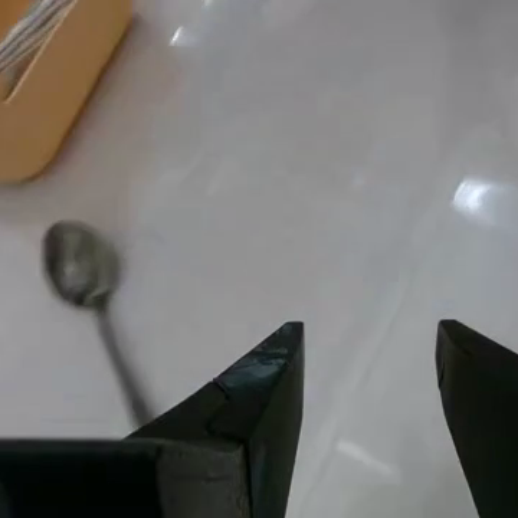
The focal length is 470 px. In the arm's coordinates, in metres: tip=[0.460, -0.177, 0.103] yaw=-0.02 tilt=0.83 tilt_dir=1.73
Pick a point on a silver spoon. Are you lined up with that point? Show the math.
Silver spoon: at (78, 253)
Where the gripper would land if it went straight down: (391, 413)
Offset right in the picture ≈ -0.169 m
Offset up in the picture ≈ 0.091 m
Picture right, in the arm's axes = (cos(yaw), sin(yaw)) = (cos(-0.02), sin(-0.02)) = (1.000, -0.020)
Picture up, in the arm's axes = (-sin(yaw), cos(yaw)) = (0.020, 1.000)
Move = offset right × picture right + offset up × picture up = -0.169 × (1.000, -0.020) + 0.091 × (0.020, 1.000) = (-0.167, 0.094) m
Goal = tip + move = (0.460, -0.177) + (-0.167, 0.094) = (0.293, -0.083) m
Length of the move = √((-0.167)² + 0.094²) = 0.192 m
Lined up (within 0.02 m)? 0.192 ≥ 0.02, so no
